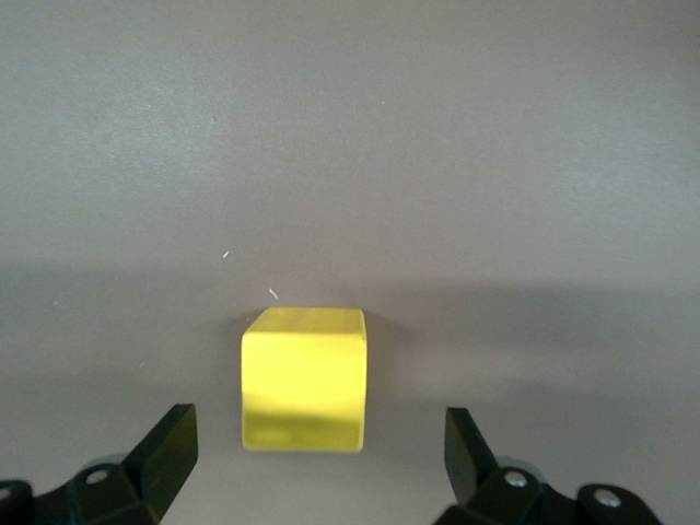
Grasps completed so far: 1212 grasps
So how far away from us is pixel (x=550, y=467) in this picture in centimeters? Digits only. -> 22.4
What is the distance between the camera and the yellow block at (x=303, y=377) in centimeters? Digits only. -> 16.5
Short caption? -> Yellow block between two black gripper fingers
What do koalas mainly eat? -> Koalas mainly eat eucalyptus leaves.
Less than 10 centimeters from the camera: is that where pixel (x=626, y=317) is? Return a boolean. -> False
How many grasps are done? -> 1212 grasps
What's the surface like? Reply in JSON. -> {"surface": "plain, smooth", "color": "grey"}
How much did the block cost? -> I can't tell its price from the photo.
